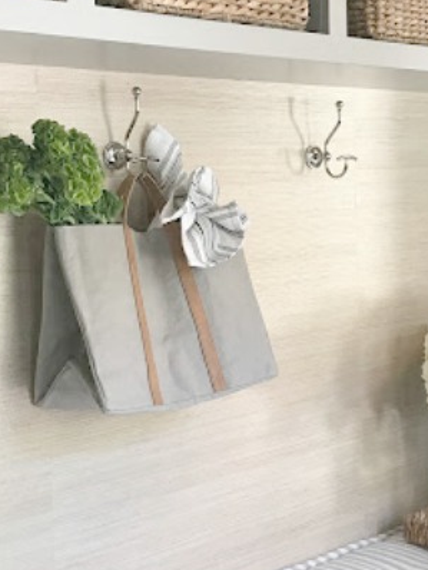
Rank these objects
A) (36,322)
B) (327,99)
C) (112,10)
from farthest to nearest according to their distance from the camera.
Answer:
(327,99) → (36,322) → (112,10)

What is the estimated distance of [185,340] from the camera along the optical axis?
1799 millimetres

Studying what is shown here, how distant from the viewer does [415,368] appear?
8.09ft

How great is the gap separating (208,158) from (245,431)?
1.68ft

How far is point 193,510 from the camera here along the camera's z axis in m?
2.03

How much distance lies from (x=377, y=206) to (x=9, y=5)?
3.79ft

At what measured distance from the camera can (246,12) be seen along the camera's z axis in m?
1.67

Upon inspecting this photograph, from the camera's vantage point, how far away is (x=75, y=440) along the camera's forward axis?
184 centimetres

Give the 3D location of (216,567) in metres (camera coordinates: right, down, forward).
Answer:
(0.01, 0.51, 2.07)

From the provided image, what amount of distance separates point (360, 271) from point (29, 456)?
2.80 feet

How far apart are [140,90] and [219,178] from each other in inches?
9.1

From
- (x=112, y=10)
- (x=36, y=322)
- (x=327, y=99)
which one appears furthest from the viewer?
(x=327, y=99)

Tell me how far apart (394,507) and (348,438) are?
0.23 meters

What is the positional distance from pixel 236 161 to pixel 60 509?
69cm

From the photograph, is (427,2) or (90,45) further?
(427,2)

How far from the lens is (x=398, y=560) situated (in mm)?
2227

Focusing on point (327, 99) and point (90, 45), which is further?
point (327, 99)

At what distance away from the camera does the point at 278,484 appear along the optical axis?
218 centimetres

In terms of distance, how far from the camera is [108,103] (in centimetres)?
186

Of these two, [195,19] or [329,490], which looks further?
[329,490]

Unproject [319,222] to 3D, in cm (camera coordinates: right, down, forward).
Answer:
(21, -12, 223)

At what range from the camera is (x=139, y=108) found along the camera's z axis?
6.24 ft

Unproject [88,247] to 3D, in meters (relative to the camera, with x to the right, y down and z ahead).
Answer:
(-0.19, -0.06, 1.70)
